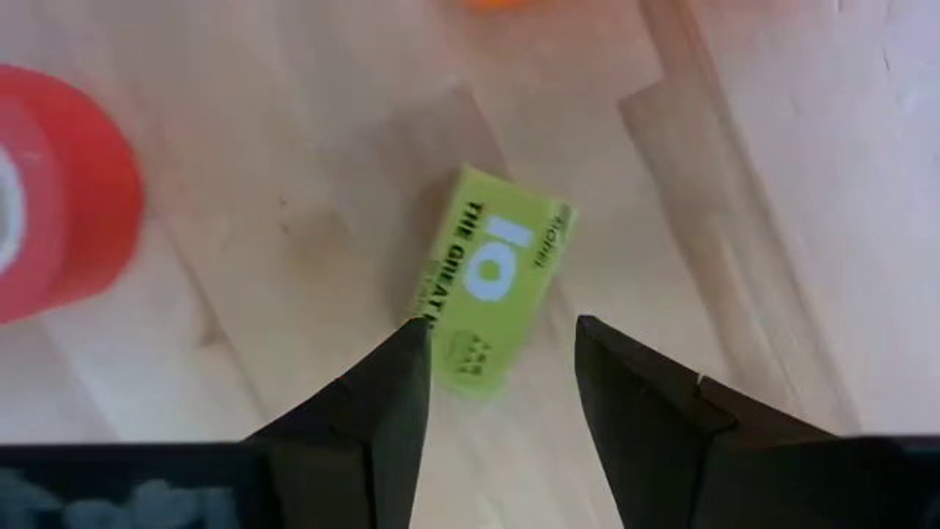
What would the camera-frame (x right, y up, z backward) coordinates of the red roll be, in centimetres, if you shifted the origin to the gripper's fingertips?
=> (-9.8, 3.4, 0.8)
